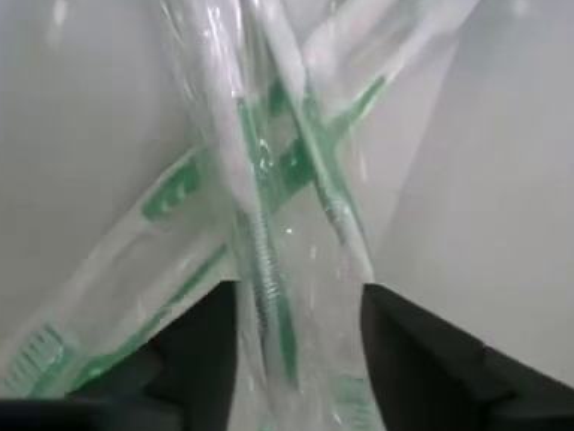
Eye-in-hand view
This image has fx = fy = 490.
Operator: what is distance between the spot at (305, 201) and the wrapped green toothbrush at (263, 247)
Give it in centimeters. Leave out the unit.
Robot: 2.2
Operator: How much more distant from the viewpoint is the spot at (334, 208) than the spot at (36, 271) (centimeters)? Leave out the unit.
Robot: 2.1
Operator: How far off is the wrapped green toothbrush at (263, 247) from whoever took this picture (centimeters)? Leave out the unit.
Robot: 13.3
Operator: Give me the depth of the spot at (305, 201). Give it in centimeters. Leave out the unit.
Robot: 14.6
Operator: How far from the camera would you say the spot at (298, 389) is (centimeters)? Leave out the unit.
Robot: 14.5
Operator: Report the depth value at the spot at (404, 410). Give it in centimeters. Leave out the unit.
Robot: 8.5
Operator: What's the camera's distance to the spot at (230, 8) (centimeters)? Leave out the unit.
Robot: 12.7
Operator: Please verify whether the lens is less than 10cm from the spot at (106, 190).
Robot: nope
